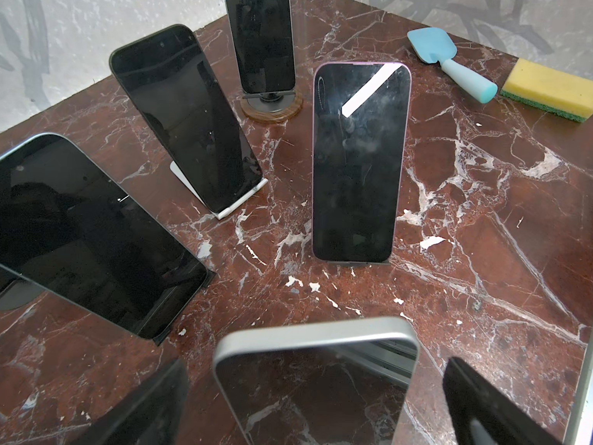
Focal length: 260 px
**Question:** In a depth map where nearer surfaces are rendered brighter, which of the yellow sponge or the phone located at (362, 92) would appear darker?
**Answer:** the yellow sponge

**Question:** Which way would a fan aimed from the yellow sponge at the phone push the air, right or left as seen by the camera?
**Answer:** left

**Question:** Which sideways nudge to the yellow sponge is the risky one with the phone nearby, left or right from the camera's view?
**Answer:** left

